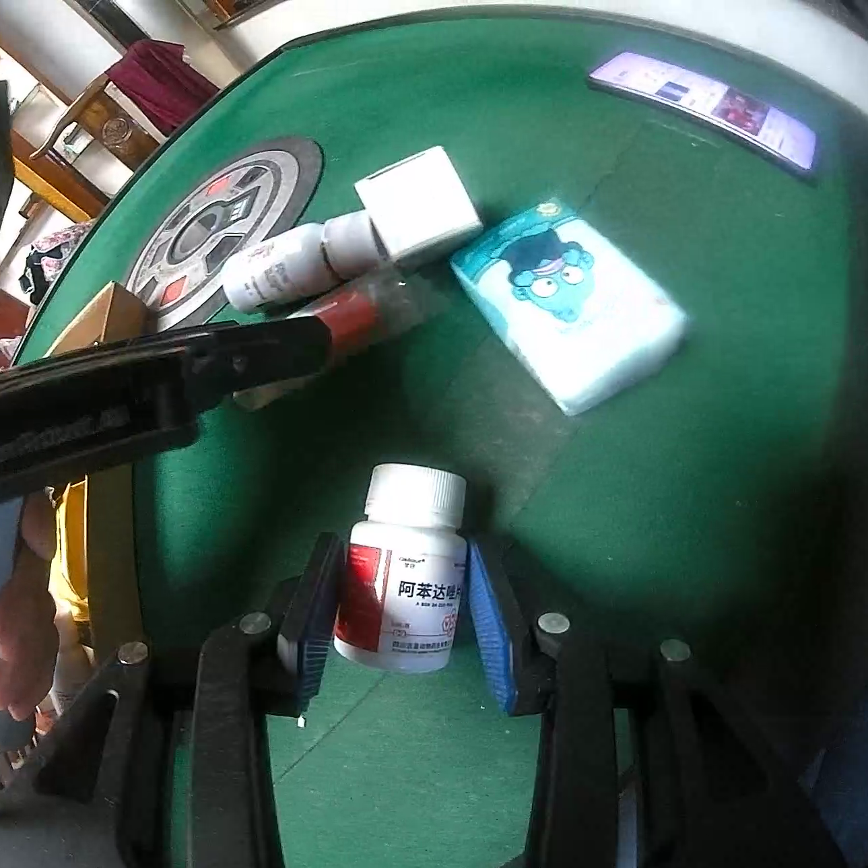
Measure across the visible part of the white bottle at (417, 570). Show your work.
Physical span ≈ 3.1 cm
Opposite edges: (347, 559), (464, 578)
Apparent span = sqrt((464 - 347)^2 + (578 - 559)^2) = 119 px
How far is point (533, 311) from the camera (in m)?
0.12
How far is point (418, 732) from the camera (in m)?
0.11
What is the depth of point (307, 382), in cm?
17.2
